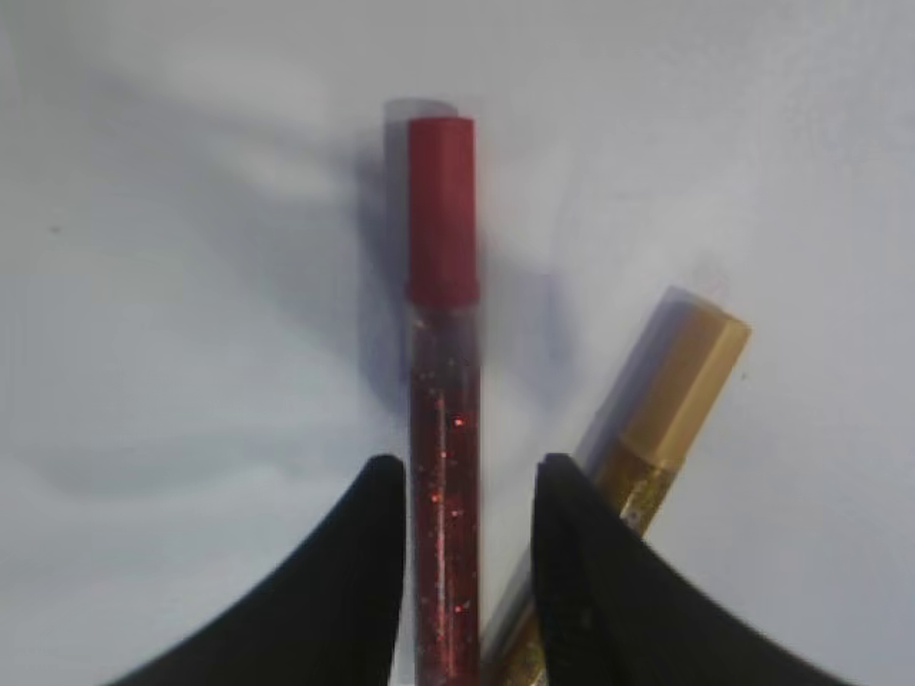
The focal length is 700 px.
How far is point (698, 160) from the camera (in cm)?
13.4
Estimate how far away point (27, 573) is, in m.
0.145
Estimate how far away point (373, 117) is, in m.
0.125
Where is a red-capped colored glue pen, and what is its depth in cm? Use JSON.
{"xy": [443, 289], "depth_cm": 12.6}
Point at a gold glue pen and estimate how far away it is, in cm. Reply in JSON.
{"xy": [644, 460], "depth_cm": 14.1}
